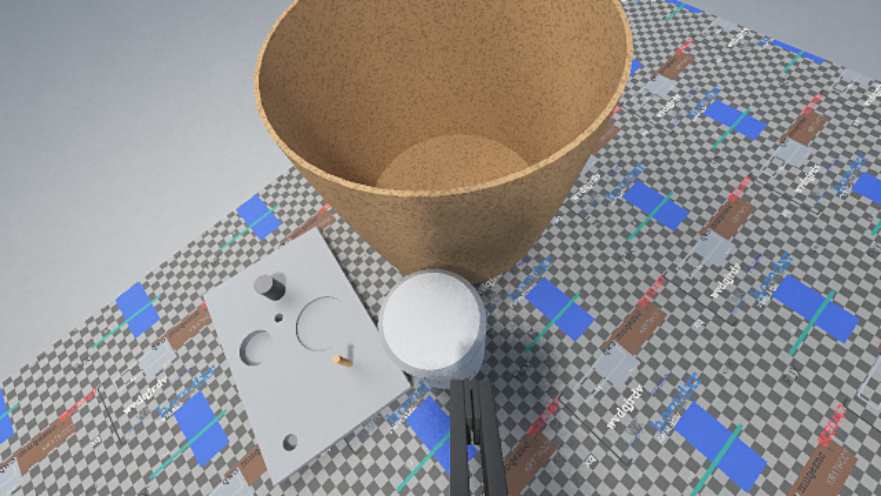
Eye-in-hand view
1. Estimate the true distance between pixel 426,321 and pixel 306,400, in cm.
16.6 cm
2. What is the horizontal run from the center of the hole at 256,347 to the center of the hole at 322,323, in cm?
6.4 cm
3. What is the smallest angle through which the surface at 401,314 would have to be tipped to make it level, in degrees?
0 deg
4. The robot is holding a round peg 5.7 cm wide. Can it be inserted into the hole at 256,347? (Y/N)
N
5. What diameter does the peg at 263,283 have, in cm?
1.8 cm
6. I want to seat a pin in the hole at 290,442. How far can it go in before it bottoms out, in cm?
0.9 cm
